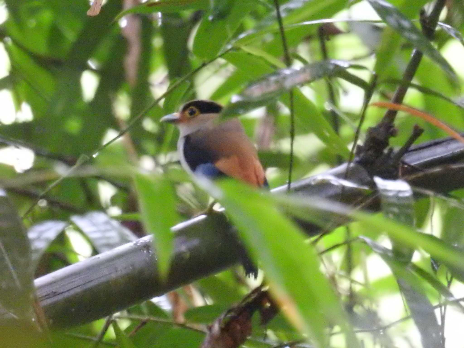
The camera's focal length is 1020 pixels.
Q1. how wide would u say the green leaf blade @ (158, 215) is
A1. 0.024 m

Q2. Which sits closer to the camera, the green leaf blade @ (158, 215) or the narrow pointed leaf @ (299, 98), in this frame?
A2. The green leaf blade

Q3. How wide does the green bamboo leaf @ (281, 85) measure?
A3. 0.017 m

